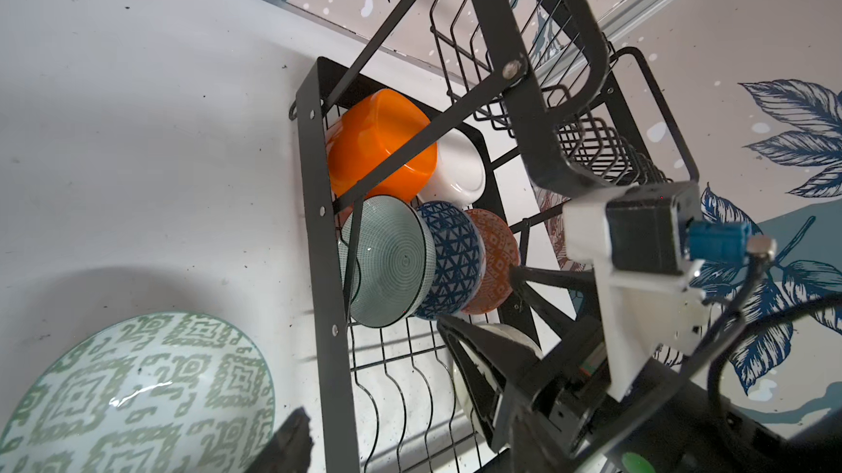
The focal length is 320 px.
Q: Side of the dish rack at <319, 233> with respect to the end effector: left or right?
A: left
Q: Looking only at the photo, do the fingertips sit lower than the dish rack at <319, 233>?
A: yes
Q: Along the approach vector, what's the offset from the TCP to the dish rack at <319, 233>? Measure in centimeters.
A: 19.1 cm
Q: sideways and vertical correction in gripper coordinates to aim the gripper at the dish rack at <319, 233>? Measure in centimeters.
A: left: 7.2 cm and down: 3.6 cm
